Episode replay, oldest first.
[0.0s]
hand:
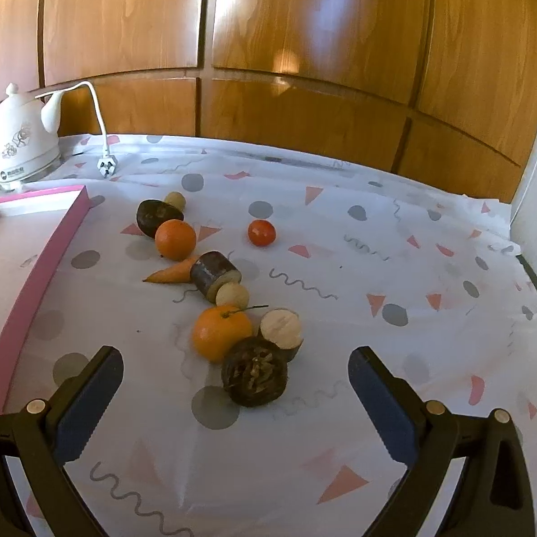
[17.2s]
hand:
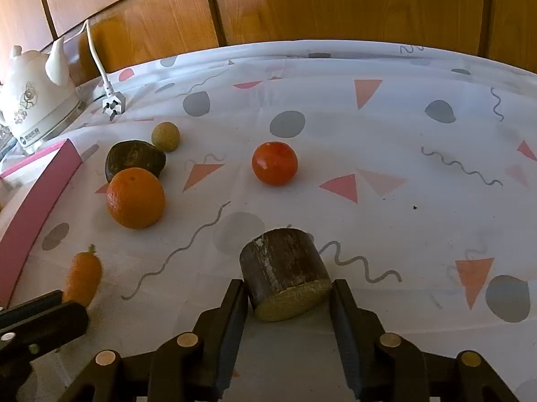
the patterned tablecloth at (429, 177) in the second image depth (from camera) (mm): 171
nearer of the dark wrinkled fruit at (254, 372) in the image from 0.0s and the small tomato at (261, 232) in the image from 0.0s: dark wrinkled fruit
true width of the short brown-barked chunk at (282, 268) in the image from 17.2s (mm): 32
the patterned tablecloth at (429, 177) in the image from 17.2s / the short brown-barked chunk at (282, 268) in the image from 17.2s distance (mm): 126
